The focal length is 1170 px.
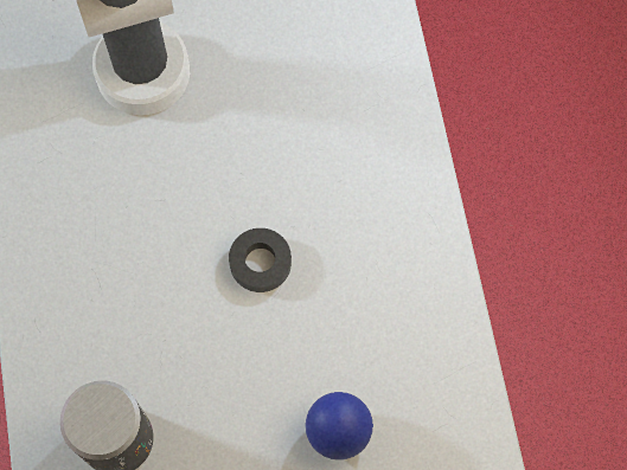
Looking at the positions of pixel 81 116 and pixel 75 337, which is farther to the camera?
pixel 81 116

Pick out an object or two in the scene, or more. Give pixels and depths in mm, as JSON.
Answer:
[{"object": "ball", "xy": [339, 425], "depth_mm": 1109}, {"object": "can", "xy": [107, 427], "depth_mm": 1062}]

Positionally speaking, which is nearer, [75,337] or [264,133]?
[75,337]

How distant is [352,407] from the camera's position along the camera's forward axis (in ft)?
3.67

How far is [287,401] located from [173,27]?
448 mm

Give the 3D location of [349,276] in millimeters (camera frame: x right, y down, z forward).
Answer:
(37, 44, 1229)

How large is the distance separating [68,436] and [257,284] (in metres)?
0.26

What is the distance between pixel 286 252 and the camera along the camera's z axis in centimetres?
121.7

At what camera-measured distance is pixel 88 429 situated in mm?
1061

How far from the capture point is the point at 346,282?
48.29 inches

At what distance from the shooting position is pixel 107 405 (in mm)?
1069

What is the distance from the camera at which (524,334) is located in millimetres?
2031

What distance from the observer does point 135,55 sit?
1.20 metres

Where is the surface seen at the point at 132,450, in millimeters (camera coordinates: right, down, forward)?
(-169, 201, 1081)

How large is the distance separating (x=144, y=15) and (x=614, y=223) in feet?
4.00

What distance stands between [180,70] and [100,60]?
0.09 metres

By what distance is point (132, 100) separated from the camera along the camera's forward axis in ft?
4.13
